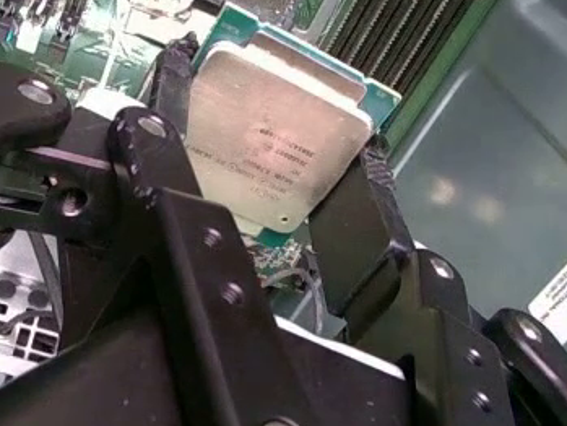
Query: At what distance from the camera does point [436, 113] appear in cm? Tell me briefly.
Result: It's about 25.3 cm away.
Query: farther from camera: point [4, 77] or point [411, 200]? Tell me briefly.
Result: Point [411, 200] is deeper.
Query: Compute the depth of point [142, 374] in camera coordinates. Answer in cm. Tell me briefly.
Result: I'd estimate 7.1 cm.
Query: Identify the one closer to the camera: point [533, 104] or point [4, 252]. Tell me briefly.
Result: Point [533, 104] is nearer.
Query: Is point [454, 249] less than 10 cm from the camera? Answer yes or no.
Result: no
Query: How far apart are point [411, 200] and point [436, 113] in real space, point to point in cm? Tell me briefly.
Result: Roughly 3.5 cm.
